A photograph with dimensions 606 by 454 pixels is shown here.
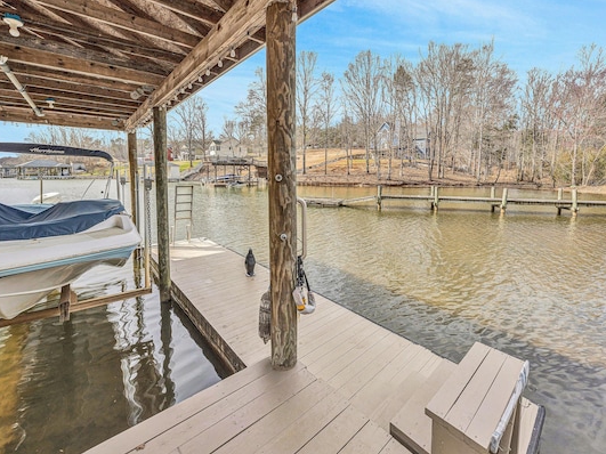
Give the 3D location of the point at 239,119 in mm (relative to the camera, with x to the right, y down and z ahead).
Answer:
(-9673, -16579, 46309)

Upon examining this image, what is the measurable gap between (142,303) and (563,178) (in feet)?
96.9

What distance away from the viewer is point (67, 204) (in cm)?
398

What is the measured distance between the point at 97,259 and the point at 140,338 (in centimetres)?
159

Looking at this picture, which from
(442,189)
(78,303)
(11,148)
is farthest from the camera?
(442,189)

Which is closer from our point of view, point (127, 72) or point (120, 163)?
point (127, 72)

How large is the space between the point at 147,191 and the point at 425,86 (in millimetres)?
28433

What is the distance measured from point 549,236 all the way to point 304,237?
34.6 ft

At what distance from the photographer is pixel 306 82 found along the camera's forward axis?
28.4 m

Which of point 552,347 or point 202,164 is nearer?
point 552,347

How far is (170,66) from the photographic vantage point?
3913 mm

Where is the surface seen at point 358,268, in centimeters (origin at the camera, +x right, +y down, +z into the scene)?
(131, 96, 686)

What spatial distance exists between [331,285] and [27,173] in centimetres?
656

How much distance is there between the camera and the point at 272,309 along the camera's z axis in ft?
7.85

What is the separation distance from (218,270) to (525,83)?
33.4 metres

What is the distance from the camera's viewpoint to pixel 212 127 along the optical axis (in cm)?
4464

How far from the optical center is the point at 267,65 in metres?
2.17

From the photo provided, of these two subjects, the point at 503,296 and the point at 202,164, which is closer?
the point at 503,296

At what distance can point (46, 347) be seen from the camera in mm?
3936

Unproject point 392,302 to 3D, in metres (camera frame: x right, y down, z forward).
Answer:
(1.55, 1.31, 5.11)

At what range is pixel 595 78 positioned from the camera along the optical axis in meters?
20.0

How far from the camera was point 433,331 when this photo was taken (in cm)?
415

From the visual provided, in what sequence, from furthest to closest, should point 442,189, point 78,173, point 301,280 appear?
point 442,189 → point 78,173 → point 301,280
